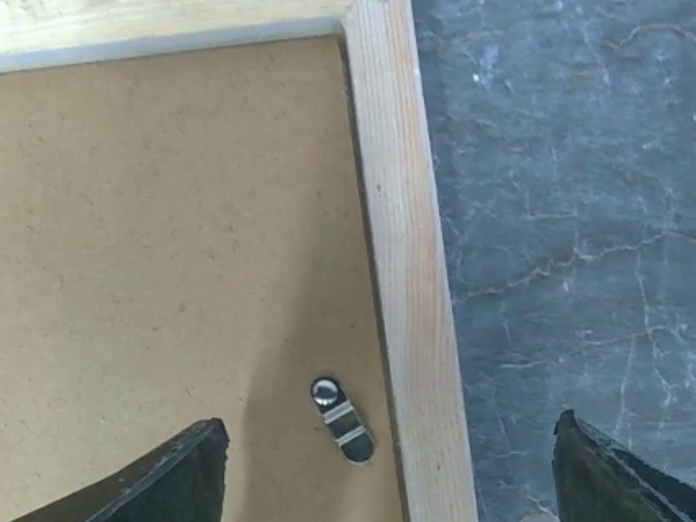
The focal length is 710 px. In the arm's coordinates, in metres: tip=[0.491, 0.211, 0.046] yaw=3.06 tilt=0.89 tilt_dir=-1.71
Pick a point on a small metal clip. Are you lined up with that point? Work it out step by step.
Small metal clip: at (344, 424)
Spot straight below the gripper: (382, 423)
Gap right in the image ≈ -0.009 m
Gap up in the image ≈ -0.001 m
Image right, in the arm's axes = (cos(yaw), sin(yaw)) = (cos(3.06), sin(3.06)) = (-0.997, 0.082)
Image up, in the arm's axes = (-sin(yaw), cos(yaw)) = (-0.082, -0.997)
Move = gap right × image right + gap up × image up = -0.009 × (-0.997, 0.082) + (-0.001) × (-0.082, -0.997) = (0.009, 0.000) m
New position = tip + move = (0.491, 0.211) + (0.009, 0.000) = (0.500, 0.211) m
Length of the move = √(0.009² + 0.000²) = 0.009 m
Lined up (within 0.02 m)? 0.009 < 0.02, so yes
